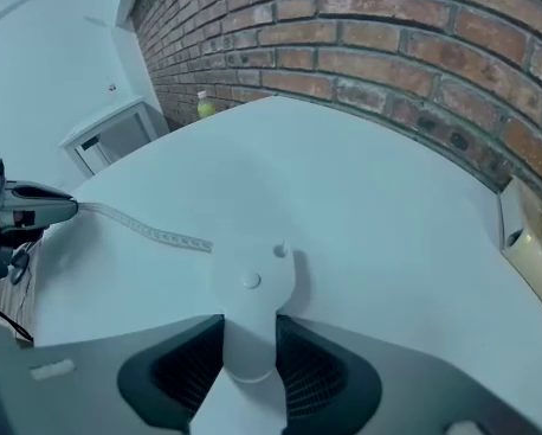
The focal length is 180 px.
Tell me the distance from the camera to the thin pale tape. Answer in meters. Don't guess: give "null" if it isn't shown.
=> approximately 0.157 meters
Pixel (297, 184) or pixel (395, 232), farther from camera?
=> pixel (297, 184)
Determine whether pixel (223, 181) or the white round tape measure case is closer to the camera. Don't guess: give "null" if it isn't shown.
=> the white round tape measure case
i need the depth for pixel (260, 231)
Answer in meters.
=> approximately 0.155 meters
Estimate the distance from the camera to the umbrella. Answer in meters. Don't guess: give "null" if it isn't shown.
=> null
